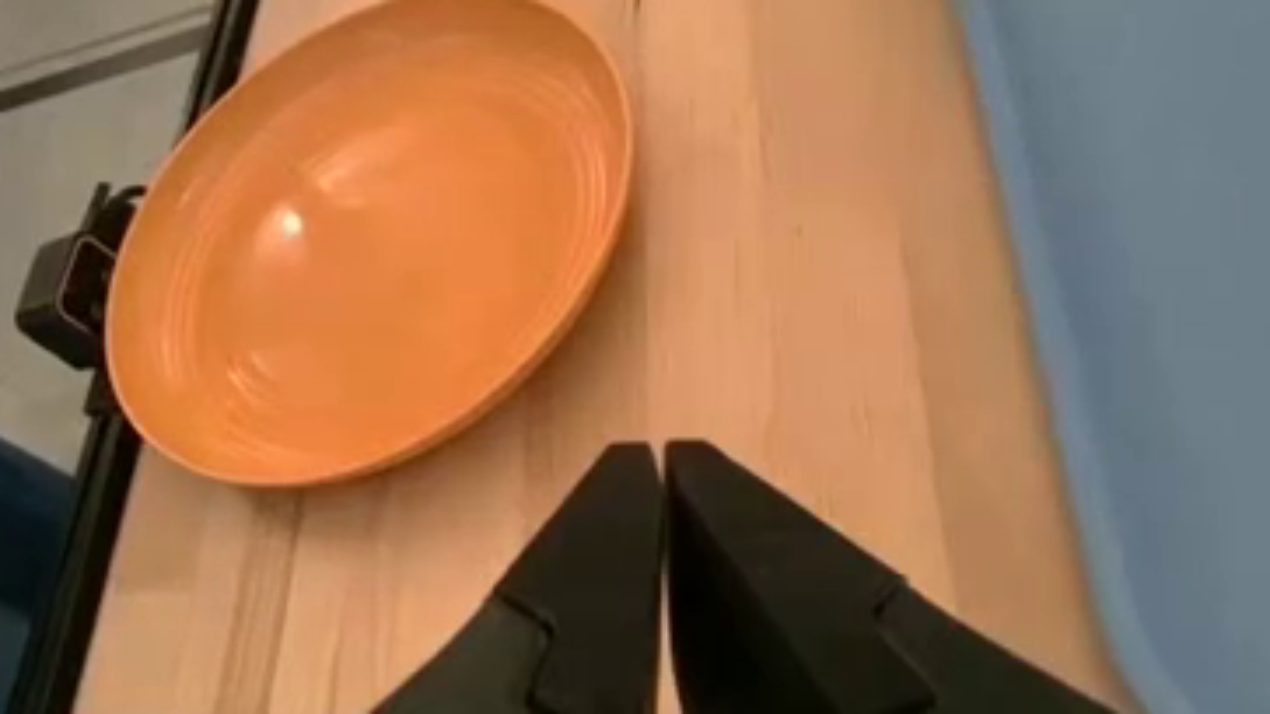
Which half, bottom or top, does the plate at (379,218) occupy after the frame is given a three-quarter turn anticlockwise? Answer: top
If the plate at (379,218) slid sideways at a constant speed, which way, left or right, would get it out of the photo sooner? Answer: left
